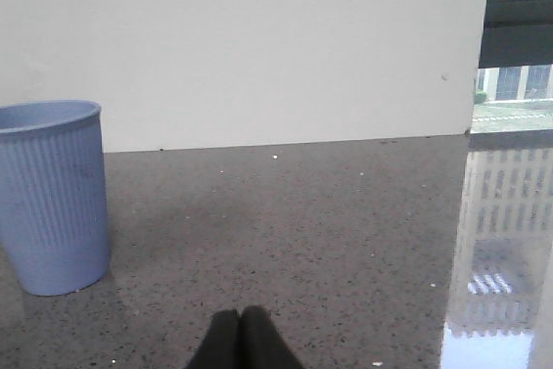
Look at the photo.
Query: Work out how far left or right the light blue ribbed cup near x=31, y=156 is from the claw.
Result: left by 0.109m
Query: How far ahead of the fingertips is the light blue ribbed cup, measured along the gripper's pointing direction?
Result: approx. 0.149m
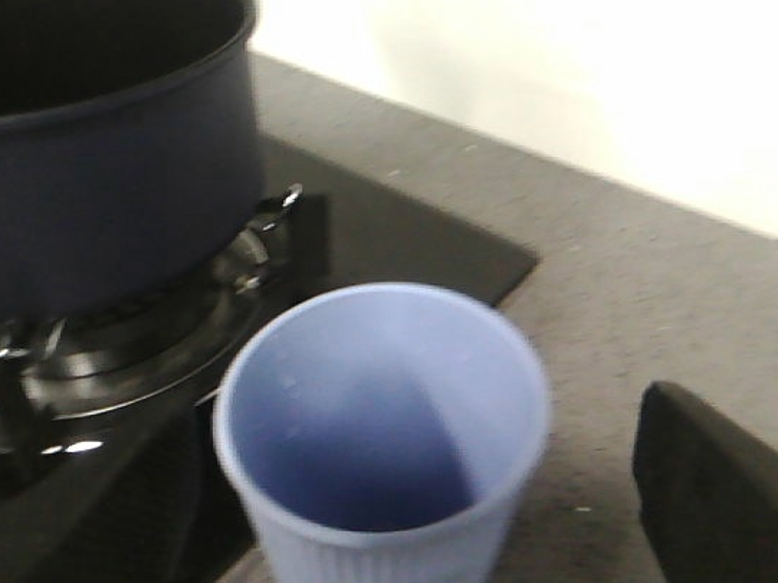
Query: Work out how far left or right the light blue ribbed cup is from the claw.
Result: left by 0.013m
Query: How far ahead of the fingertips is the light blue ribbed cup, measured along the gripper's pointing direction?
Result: approx. 0.096m
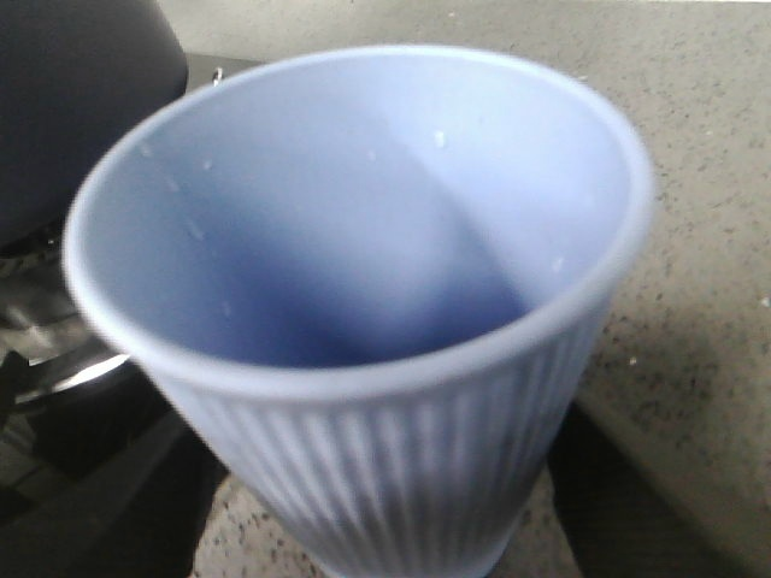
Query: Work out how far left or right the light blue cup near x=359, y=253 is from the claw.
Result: left by 0.007m
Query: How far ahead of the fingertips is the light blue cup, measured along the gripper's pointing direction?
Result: approx. 0.028m
